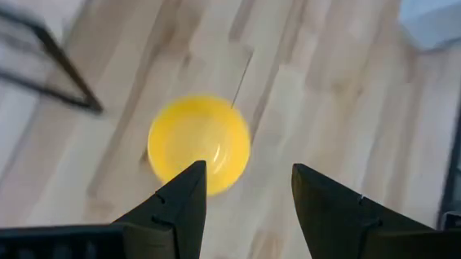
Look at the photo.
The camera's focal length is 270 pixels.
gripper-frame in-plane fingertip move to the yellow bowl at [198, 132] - left 0.052m, then down 0.072m
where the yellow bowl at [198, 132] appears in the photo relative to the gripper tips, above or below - above
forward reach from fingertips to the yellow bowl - 0.235m
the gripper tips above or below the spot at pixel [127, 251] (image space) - above
